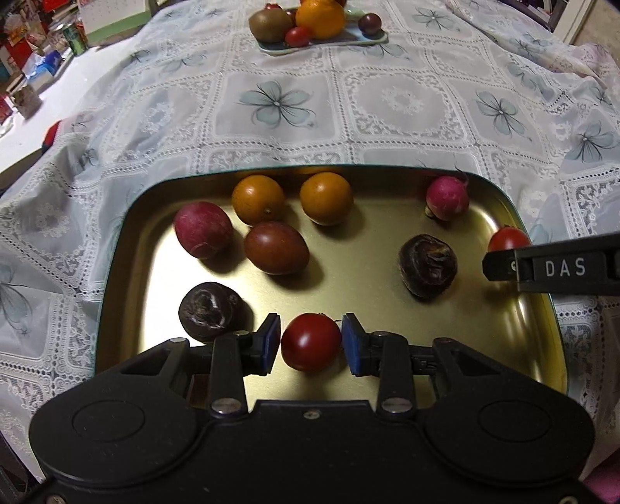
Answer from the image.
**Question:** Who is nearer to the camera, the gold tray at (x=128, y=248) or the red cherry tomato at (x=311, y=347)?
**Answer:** red cherry tomato

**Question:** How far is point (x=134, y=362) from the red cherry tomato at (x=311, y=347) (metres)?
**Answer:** 0.088

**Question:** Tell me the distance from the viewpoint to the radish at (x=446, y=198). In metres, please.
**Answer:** 0.202

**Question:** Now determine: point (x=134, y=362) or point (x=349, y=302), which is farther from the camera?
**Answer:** point (x=349, y=302)

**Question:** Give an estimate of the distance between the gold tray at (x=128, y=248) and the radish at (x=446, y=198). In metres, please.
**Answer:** 0.247

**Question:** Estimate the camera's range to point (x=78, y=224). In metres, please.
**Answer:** 0.239

